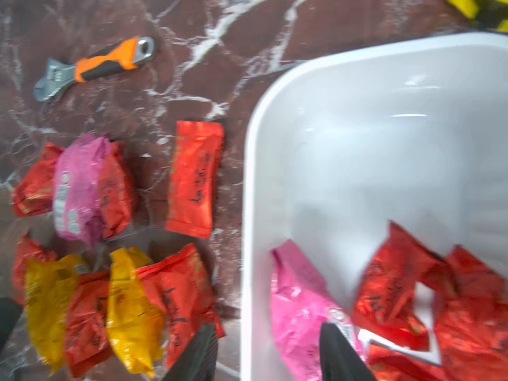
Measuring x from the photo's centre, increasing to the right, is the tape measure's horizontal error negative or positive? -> Positive.
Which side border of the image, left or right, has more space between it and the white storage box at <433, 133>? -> Left.
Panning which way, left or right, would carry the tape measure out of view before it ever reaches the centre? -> Left.
